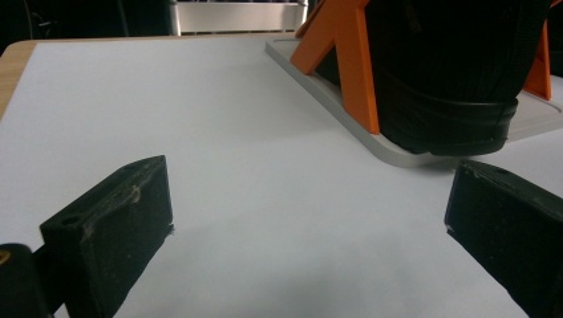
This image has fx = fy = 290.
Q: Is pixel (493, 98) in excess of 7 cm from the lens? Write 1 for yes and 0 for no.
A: 1
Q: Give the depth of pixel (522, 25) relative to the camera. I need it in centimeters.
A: 16 cm
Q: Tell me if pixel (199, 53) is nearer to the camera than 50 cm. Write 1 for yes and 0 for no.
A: 1
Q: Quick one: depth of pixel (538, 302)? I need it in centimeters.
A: 7 cm
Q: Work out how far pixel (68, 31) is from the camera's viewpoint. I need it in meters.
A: 1.51 m
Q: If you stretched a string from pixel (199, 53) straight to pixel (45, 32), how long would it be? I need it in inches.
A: 59 in
